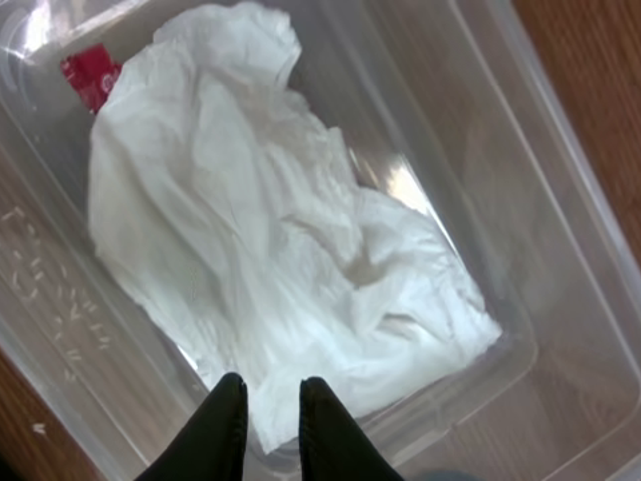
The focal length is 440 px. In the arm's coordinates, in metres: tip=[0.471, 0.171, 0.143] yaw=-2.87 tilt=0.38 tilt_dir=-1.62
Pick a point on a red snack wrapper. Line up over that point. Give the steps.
Red snack wrapper: at (91, 71)
Spot straight below the gripper: (244, 291)
Offset right in the image ~ -0.064 m
Offset up in the image ~ 0.095 m
Image right, in the arm's axes = (cos(yaw), sin(yaw)) = (cos(-2.87), sin(-2.87)) = (-0.963, -0.268)
Image up, in the arm's axes = (-sin(yaw), cos(yaw)) = (0.268, -0.963)
Move = offset right * image right + offset up * image up = -0.064 * (-0.963, -0.268) + 0.095 * (0.268, -0.963) = (0.087, -0.074) m
New position = tip + move = (0.471, 0.171) + (0.087, -0.074) = (0.558, 0.097) m
Length of the move = sqrt(0.087**2 + (-0.074)**2) = 0.114 m
Already lined up (within 0.02 m)? 0.114 >= 0.02, so no
